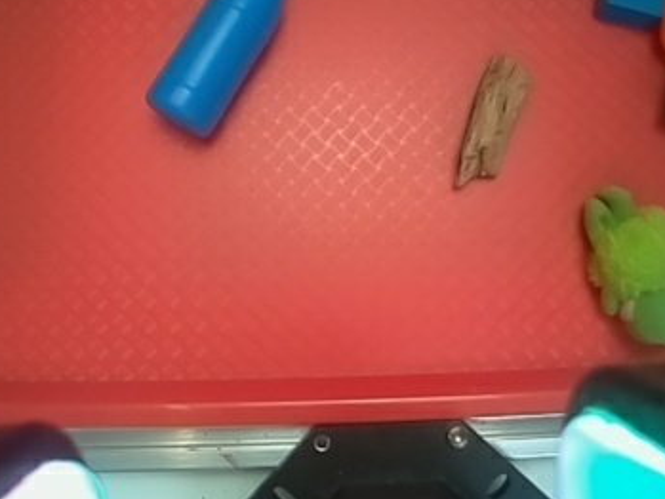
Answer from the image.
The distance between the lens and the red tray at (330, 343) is 30 cm.
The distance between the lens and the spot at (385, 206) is 30 cm.
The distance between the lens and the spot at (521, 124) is 30 cm.
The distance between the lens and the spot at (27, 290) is 30 cm.
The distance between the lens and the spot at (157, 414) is 28 cm.
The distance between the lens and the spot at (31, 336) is 30 cm.
